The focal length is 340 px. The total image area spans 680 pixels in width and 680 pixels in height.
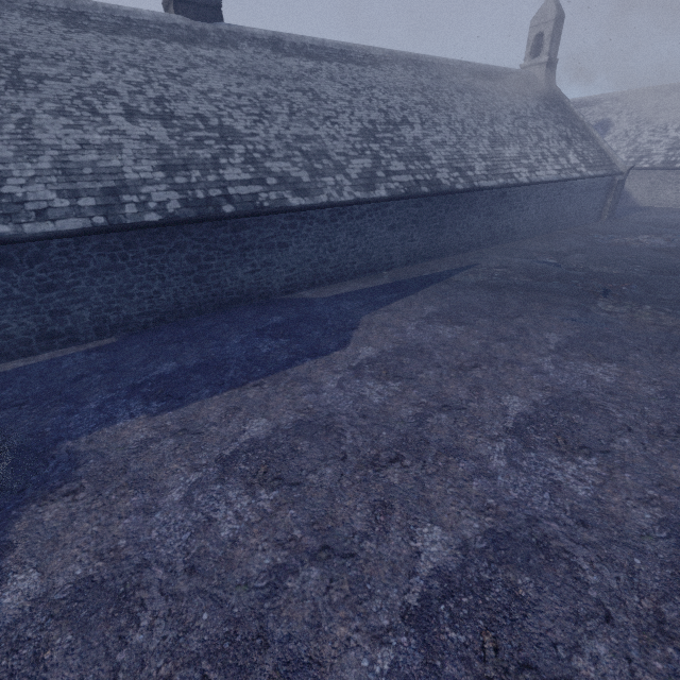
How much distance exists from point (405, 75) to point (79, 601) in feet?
71.7

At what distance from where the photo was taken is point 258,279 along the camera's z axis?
36.8ft

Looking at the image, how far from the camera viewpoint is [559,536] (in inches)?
160

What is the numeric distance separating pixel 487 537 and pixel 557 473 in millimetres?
1620

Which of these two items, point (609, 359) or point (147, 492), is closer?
point (147, 492)

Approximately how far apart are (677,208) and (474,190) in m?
23.3

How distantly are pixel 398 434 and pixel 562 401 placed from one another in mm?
3222

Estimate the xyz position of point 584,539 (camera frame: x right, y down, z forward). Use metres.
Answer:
(2.90, 2.36, 4.02)

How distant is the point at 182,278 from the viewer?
9898 millimetres

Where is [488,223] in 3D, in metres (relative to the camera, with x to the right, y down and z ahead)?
(7.25, -5.69, 16.64)

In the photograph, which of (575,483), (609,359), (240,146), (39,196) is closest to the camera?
(575,483)

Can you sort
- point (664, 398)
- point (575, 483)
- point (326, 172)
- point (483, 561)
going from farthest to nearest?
point (326, 172), point (664, 398), point (575, 483), point (483, 561)

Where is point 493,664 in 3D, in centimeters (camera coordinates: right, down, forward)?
(138, 292, 306)

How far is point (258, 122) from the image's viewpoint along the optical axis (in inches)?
469

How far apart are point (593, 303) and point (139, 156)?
547 inches

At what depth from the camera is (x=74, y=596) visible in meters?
3.68

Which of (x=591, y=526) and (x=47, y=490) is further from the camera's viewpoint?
(x=47, y=490)

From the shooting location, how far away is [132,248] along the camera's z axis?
8953mm

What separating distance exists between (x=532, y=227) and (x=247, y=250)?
16309 mm

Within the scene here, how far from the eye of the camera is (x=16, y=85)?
9.06 metres

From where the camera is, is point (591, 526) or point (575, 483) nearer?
point (591, 526)

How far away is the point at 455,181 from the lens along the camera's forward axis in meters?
14.6

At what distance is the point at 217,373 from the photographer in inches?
298
